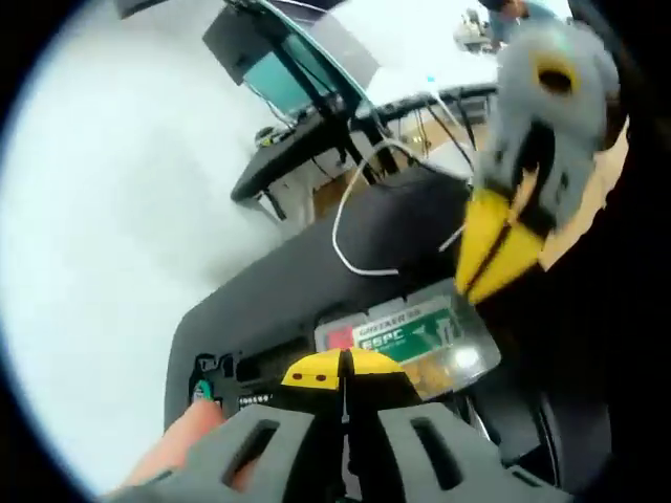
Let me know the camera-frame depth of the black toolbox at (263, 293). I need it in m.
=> 0.288 m
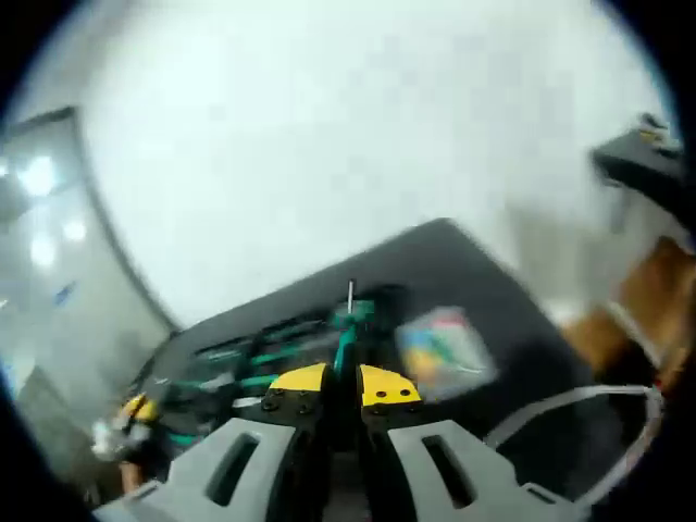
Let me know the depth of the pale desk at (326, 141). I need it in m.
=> 0.508 m
